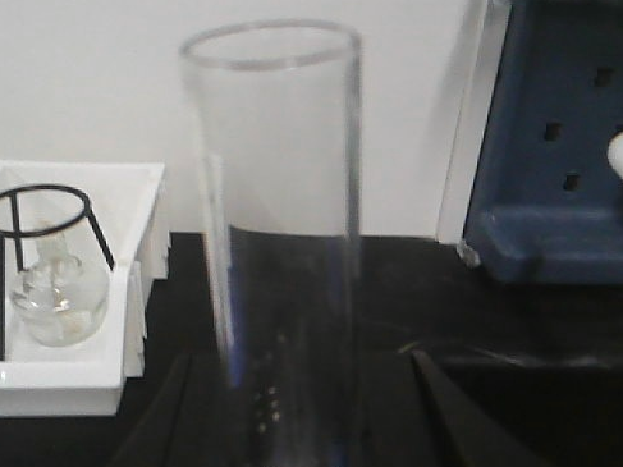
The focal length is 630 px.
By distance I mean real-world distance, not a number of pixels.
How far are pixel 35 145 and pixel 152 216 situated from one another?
0.181 m

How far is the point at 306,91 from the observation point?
3.25 inches

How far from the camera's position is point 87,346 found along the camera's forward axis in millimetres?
519

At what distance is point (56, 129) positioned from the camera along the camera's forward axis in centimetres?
62.9

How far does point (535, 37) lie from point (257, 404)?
0.560 m

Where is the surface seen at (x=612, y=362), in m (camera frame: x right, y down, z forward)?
(0.254, 0.110, 0.545)

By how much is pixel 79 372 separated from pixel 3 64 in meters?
0.336

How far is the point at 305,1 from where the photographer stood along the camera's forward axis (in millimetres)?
577

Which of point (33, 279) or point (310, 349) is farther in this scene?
point (33, 279)

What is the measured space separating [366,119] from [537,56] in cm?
16.6

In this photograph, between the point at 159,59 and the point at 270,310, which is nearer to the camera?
the point at 270,310

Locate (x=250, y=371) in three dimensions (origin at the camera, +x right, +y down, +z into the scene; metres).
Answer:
(-0.009, 0.020, 0.091)

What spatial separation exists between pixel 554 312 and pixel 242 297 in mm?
566

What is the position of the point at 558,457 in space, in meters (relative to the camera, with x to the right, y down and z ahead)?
(0.213, 0.194, 0.555)

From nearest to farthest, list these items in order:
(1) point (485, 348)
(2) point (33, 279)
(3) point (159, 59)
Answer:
(2) point (33, 279), (1) point (485, 348), (3) point (159, 59)

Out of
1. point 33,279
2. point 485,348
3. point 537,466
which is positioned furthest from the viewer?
point 485,348

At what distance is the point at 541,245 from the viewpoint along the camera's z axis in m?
0.612

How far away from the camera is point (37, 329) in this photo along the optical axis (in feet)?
1.624

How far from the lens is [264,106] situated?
0.082 metres

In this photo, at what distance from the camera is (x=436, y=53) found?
1.992 ft

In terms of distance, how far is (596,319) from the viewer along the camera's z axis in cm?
59.3

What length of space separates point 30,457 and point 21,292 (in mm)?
119

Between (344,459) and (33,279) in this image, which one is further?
(33,279)
